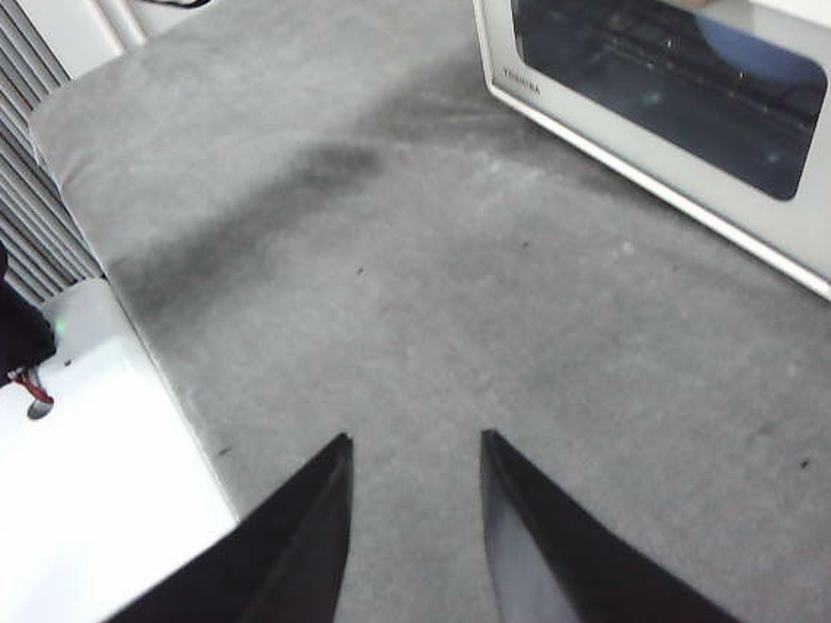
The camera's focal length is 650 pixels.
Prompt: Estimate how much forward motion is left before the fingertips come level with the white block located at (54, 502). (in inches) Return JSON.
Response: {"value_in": 9.4}

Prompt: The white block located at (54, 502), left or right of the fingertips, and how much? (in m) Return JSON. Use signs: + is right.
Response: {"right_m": -0.228}

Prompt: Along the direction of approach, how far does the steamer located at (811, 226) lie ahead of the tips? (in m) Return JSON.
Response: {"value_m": 0.230}

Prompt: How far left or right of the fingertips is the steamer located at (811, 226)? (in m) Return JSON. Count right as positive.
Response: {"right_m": 0.208}

